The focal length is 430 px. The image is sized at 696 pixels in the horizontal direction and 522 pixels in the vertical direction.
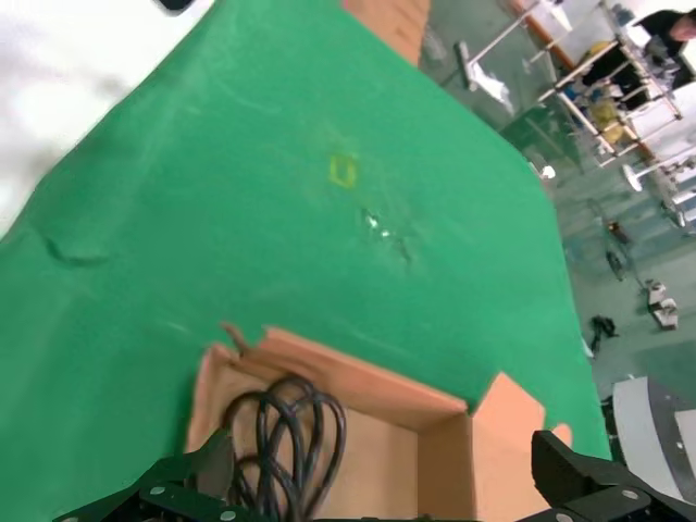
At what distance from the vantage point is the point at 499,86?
3.475 metres

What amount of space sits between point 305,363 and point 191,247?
117mm

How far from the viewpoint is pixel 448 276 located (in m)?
0.479

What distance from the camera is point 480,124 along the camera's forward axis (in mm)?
712

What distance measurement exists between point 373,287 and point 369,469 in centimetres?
15.6

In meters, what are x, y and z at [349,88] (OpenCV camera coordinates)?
(-0.001, -0.213, 0.518)

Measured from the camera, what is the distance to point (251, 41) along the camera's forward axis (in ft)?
1.434

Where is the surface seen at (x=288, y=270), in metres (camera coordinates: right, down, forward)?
(-0.050, 0.005, 0.348)

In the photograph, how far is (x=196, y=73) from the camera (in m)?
0.336

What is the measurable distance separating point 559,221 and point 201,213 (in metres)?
3.176

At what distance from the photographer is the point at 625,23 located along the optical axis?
3.644 metres

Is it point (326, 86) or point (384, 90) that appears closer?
point (326, 86)

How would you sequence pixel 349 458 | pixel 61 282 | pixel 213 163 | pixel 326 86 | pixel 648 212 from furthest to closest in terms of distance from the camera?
pixel 648 212 > pixel 326 86 > pixel 213 163 > pixel 349 458 > pixel 61 282

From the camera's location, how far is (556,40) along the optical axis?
447.4 centimetres

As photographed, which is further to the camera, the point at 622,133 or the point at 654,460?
the point at 622,133

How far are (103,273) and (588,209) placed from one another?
3953 millimetres

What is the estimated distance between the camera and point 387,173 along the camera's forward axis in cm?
49.2

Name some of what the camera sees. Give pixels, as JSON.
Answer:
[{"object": "cord", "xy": [288, 436]}]
